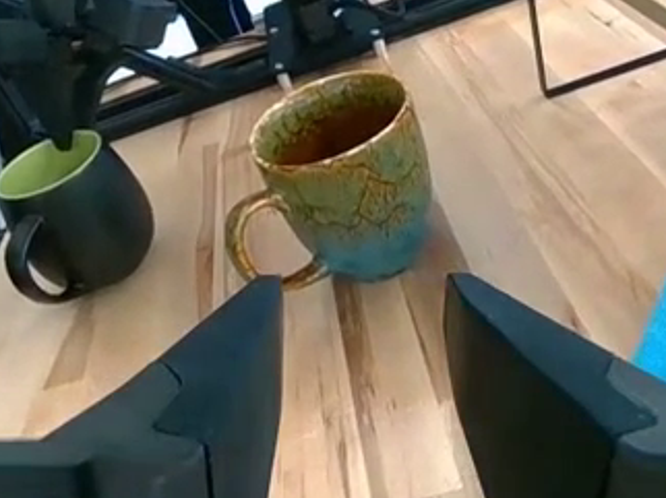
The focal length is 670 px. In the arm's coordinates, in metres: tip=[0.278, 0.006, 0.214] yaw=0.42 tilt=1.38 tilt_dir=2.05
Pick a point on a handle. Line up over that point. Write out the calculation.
Handle: at (23, 275)
Where the gripper would land: below the image
Offset right in the image ≈ -0.273 m
Offset up in the image ≈ 0.282 m
Image right, in the arm's axes = (cos(yaw), sin(yaw)) = (cos(0.42), sin(0.42)) = (0.913, 0.408)
Image up, in the arm's axes = (-sin(yaw), cos(yaw)) = (-0.408, 0.913)
Move = offset right × image right + offset up × image up = -0.273 × (0.913, 0.408) + 0.282 × (-0.408, 0.913) = (-0.364, 0.146) m
Target = tip + move = (0.278, 0.006) + (-0.364, 0.146) = (-0.086, 0.152) m
Length of the move = √((-0.364)² + 0.146²) = 0.392 m
Already lined up (within 0.02 m)? 0.392 ≥ 0.02, so no
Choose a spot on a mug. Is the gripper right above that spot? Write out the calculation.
Mug: at (73, 207)
Where the gripper would land: below the image
Offset right in the image ≈ -0.229 m
Offset up in the image ≈ 0.310 m
Image right, in the arm's axes = (cos(yaw), sin(yaw)) = (cos(0.42), sin(0.42)) = (0.913, 0.408)
Image up, in the arm's axes = (-sin(yaw), cos(yaw)) = (-0.408, 0.913)
Move = offset right × image right + offset up × image up = -0.229 × (0.913, 0.408) + 0.310 × (-0.408, 0.913) = (-0.336, 0.190) m
Target = tip + move = (0.278, 0.006) + (-0.336, 0.190) = (-0.058, 0.196) m
Length of the move = √((-0.336)² + 0.190²) = 0.386 m
Lined up (within 0.02 m)? 0.386 ≥ 0.02, so no
